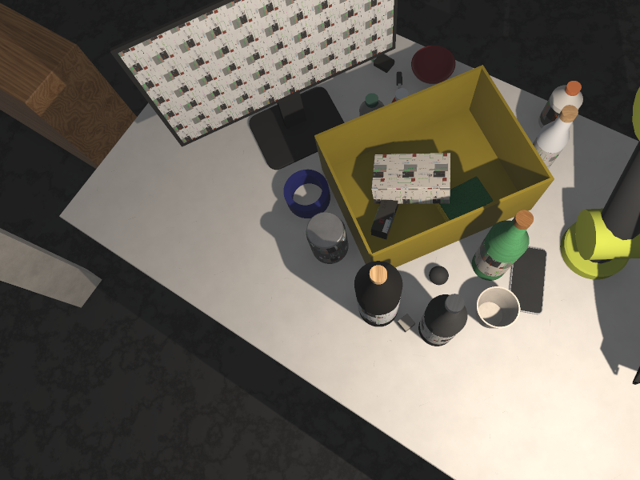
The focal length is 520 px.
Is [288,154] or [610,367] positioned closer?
[610,367]

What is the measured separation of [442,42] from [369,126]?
1.476m

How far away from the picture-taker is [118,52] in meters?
0.873

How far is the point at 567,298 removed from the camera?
1131mm

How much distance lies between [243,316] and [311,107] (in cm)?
55.4

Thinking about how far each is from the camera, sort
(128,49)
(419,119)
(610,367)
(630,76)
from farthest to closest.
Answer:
(630,76) → (419,119) → (610,367) → (128,49)

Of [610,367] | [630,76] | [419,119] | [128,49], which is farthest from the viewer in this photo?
[630,76]

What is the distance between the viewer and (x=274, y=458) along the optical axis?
1.937 m

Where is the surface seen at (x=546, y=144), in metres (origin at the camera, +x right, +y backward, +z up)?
(0.477, -1.095, 0.201)

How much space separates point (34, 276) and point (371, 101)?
1400 mm

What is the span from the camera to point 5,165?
2460 millimetres

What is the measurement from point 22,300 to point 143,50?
5.794ft

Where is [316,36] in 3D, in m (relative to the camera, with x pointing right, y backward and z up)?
(-0.007, -1.048, 0.410)

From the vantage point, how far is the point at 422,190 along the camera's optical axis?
1.141 metres

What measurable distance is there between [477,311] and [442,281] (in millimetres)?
107

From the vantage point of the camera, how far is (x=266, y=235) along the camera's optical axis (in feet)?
4.101

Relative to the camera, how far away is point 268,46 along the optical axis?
3.323ft

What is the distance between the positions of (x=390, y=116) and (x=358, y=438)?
4.154ft

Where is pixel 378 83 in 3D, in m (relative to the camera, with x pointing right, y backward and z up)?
(0.150, -1.345, 0.404)

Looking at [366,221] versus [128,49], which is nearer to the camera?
[128,49]

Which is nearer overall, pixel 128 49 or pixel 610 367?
pixel 128 49

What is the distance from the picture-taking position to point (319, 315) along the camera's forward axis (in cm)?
117.7

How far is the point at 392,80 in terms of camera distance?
134.4 cm
